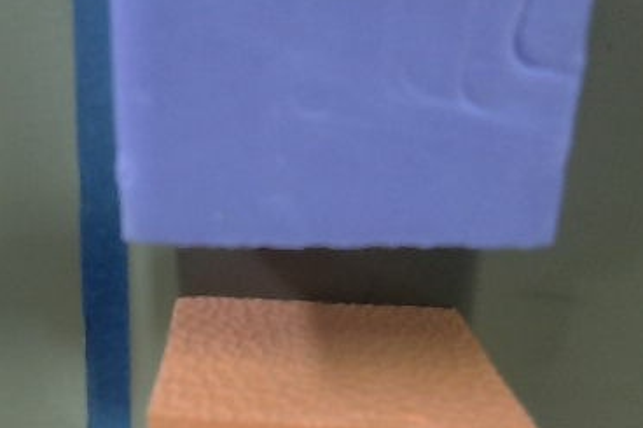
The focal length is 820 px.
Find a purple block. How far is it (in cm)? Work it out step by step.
Pixel: (350, 44)
Edges: (114, 58), (584, 58)
Size in the image = 584 − 114 = 470 px
Actual size ≈ 6.0 cm
Depth = focal length × actual size ÷ size in the image = 820 × 6.0 ÷ 470 = 10.5 cm
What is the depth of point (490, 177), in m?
0.11
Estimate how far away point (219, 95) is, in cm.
10.6
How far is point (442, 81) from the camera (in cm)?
10.5
